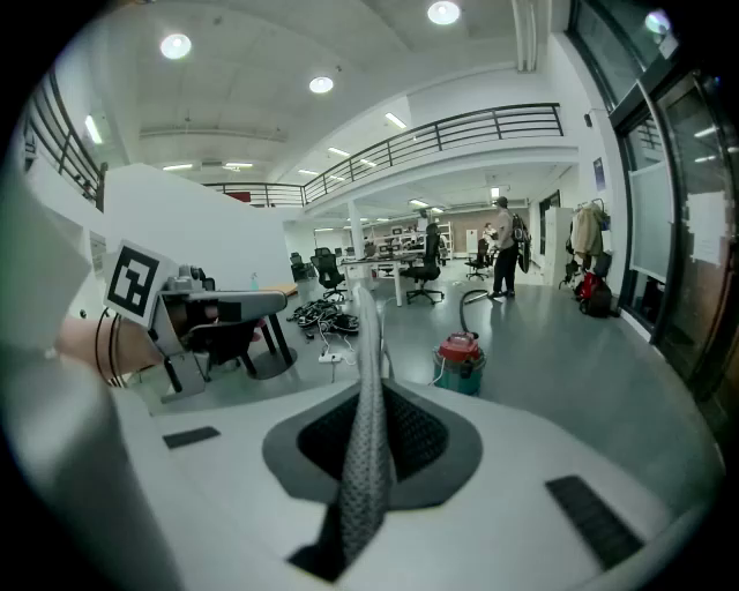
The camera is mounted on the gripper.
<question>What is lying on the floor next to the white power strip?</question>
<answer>A pile of black cables or hoses is lying on the floor next to the power strip.</answer>
<question>Please compare pixel (418,134) and pixel (372,157) and say which is nearer to the camera.</question>
<answer>Pixel (418,134).</answer>
<question>Quick one: depth of the vacuum cleaner seen at (458,360)?</question>
<answer>0.86 m.</answer>
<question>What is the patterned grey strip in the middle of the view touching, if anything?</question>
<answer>It does not appear to be holding any object.</answer>
<question>Find the distance between pixel (273,275) and the camera.</question>
<answer>3.93 m.</answer>
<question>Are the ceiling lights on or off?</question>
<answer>The ceiling lights are on.</answer>
<question>At what distance from the camera does pixel (507,242) appear?</question>
<answer>2.05 m.</answer>
